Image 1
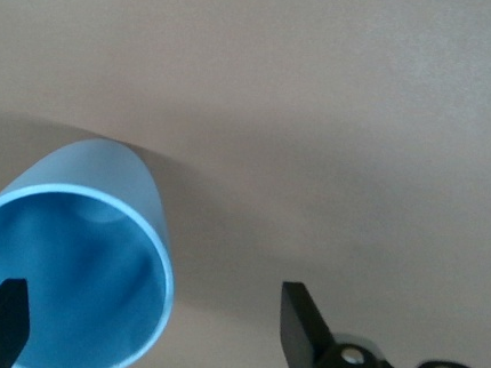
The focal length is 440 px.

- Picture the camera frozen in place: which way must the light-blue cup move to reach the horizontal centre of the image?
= right
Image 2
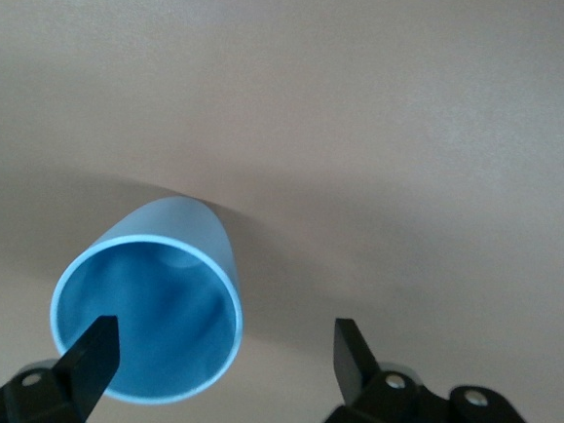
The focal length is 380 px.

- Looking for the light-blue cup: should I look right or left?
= left
